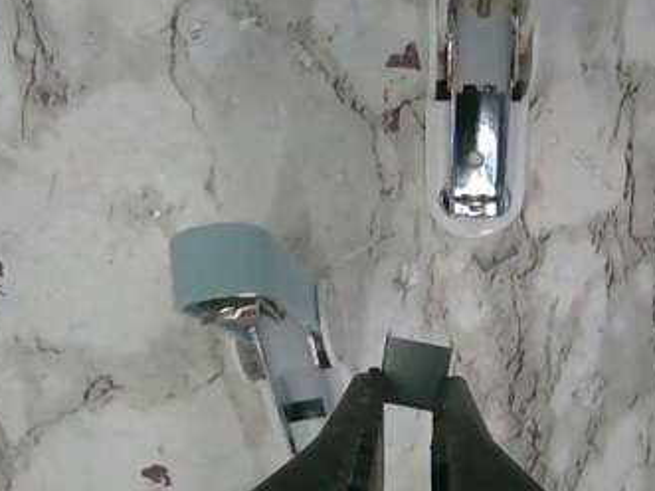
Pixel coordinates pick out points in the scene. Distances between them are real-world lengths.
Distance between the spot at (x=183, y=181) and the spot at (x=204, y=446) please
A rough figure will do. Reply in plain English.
Taking depth into account, the spot at (x=183, y=181) and the spot at (x=204, y=446) are 9 centimetres apart.
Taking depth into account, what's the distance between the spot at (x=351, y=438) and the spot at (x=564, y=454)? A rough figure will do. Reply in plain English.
A string stretched from the spot at (x=351, y=438) to the spot at (x=564, y=454) would measure 16 centimetres.
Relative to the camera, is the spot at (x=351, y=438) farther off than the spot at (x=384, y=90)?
no
